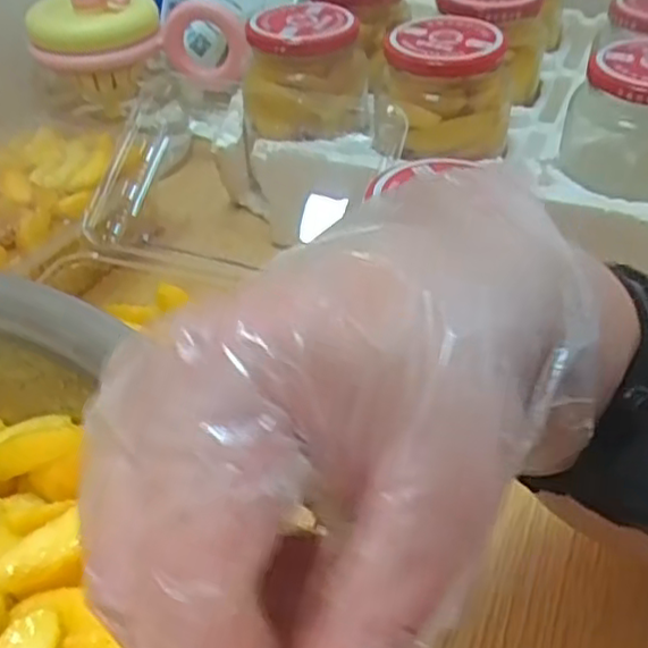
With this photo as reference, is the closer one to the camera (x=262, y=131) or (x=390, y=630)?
(x=390, y=630)

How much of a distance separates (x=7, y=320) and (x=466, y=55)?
0.287m

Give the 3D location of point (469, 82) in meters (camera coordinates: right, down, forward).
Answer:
(0.082, -0.136, 0.430)

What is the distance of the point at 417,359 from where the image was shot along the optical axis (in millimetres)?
144

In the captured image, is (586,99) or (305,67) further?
(305,67)

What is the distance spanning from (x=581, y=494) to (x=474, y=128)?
28.5 cm

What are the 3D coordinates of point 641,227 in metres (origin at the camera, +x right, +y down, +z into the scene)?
(0.172, -0.052, 0.411)

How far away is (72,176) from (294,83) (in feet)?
0.485

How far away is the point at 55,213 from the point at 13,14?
0.638 feet

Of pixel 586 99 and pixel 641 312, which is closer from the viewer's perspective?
pixel 641 312

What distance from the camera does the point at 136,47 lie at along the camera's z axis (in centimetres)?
56.0

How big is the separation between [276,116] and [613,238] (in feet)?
0.716

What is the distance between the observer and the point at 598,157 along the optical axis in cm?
47.4

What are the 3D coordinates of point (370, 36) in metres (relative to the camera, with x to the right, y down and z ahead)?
(0.034, -0.210, 0.556)

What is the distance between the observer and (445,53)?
42.9 cm

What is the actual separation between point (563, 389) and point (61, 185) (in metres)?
0.368

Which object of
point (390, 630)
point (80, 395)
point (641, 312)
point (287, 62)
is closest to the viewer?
point (390, 630)

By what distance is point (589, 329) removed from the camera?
0.575 feet

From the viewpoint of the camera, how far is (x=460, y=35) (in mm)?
450

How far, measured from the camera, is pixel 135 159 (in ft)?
1.566

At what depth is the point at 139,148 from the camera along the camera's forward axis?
0.480 m

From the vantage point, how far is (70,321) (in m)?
0.292

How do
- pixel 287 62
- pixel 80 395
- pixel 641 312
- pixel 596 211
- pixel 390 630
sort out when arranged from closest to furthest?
pixel 390 630 → pixel 641 312 → pixel 80 395 → pixel 596 211 → pixel 287 62
